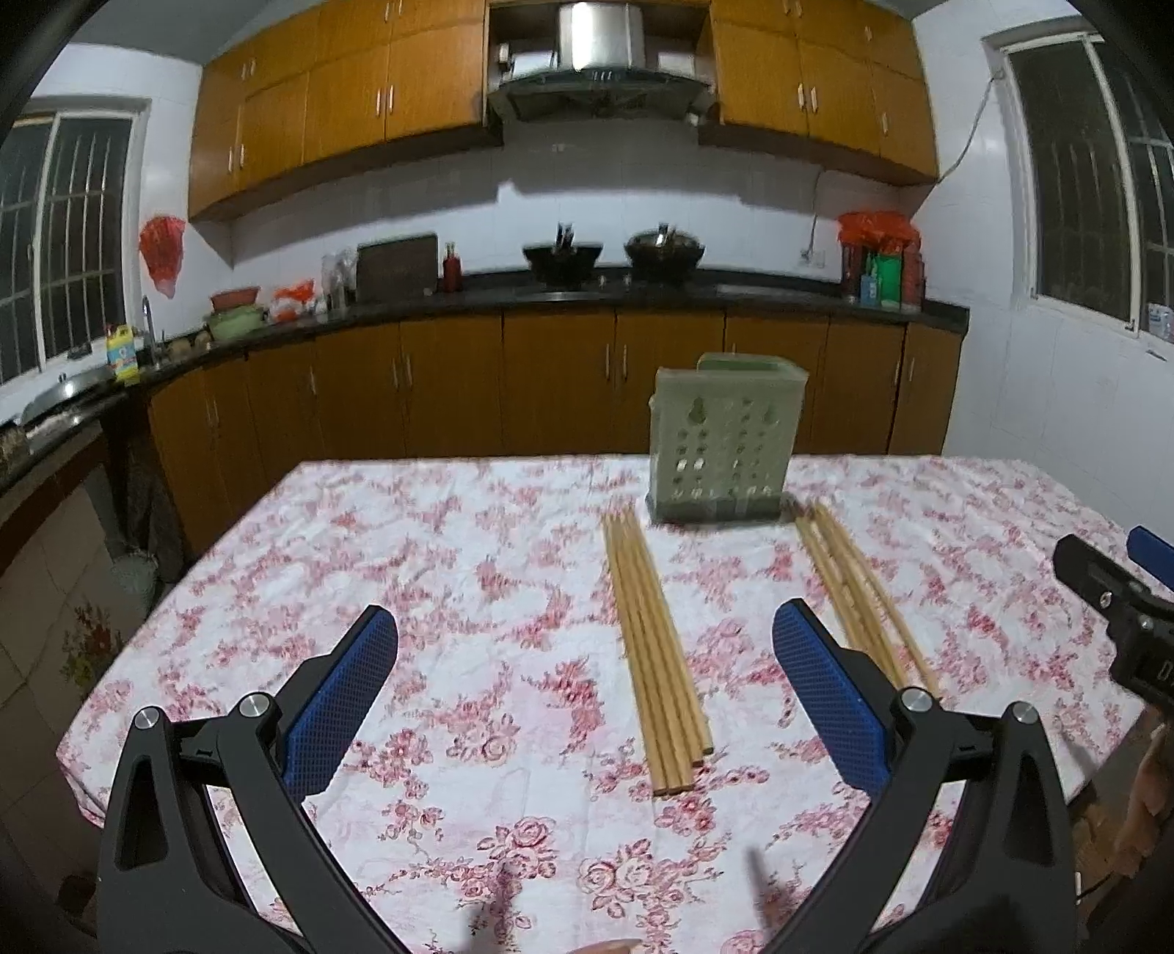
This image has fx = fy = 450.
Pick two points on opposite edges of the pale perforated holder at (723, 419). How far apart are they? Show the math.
Actual size ~ 15.7 cm
Opposite edges: (726, 520), (730, 354)
Apparent size = sqrt((730 - 726)**2 + (520 - 354)**2) = 166 px
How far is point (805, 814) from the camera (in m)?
0.159
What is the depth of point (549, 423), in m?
1.619
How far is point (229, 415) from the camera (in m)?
1.394
